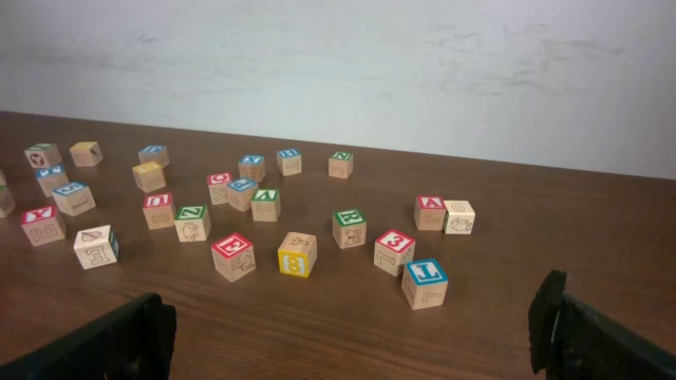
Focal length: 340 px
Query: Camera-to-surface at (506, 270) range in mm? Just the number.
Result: 355
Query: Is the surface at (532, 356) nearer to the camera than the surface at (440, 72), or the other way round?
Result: surface at (532, 356)
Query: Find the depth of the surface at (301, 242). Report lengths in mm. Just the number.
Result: 344
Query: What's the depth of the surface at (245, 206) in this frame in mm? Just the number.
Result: 447
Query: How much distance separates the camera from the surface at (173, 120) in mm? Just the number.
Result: 709
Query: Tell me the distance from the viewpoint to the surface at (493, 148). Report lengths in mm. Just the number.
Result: 583
